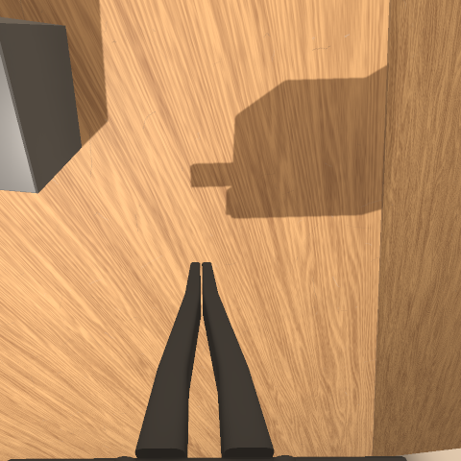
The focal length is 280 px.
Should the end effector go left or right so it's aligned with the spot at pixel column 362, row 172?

Hmm, right.

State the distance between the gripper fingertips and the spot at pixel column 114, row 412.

roughly 12.4 inches

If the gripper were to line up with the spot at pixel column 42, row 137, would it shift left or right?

For the spot at pixel column 42, row 137, it's left.

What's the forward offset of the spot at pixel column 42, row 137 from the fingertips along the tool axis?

The spot at pixel column 42, row 137: 0.4 inches.

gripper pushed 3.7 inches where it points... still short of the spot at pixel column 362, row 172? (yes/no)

No

